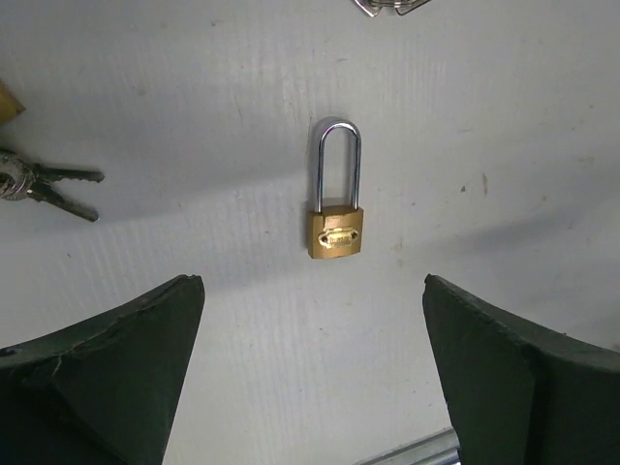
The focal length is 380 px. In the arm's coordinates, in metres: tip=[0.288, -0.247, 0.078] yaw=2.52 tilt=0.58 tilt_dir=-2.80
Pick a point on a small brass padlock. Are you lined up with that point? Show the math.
Small brass padlock: at (334, 227)
Spot straight below the gripper: (271, 226)
Offset right in the picture ≈ 0.032 m
Offset up in the picture ≈ 0.001 m
Picture right, in the arm's axes = (cos(yaw), sin(yaw)) = (cos(2.52), sin(2.52)) = (-0.813, 0.582)
Picture up, in the arm's axes = (-sin(yaw), cos(yaw)) = (-0.582, -0.813)
Move = offset right × picture right + offset up × picture up = 0.032 × (-0.813, 0.582) + 0.001 × (-0.582, -0.813) = (-0.027, 0.018) m
New position = tip + move = (0.288, -0.247) + (-0.027, 0.018) = (0.261, -0.229) m
Length of the move = √((-0.027)² + 0.018²) = 0.032 m
Lined up (within 0.02 m)? 0.032 ≥ 0.02, so no
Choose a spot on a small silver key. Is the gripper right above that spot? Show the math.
Small silver key: at (24, 179)
Spot straight below the gripper: (271, 226)
Offset right in the picture ≈ -0.102 m
Offset up in the picture ≈ 0.036 m
Picture right, in the arm's axes = (cos(yaw), sin(yaw)) = (cos(2.52), sin(2.52)) = (-0.813, 0.582)
Picture up, in the arm's axes = (-sin(yaw), cos(yaw)) = (-0.582, -0.813)
Move = offset right × picture right + offset up × picture up = -0.102 × (-0.813, 0.582) + 0.036 × (-0.582, -0.813) = (0.062, -0.089) m
New position = tip + move = (0.288, -0.247) + (0.062, -0.089) = (0.350, -0.336) m
Length of the move = √(0.062² + (-0.089)²) = 0.108 m
Lined up (within 0.02 m)? 0.108 ≥ 0.02, so no
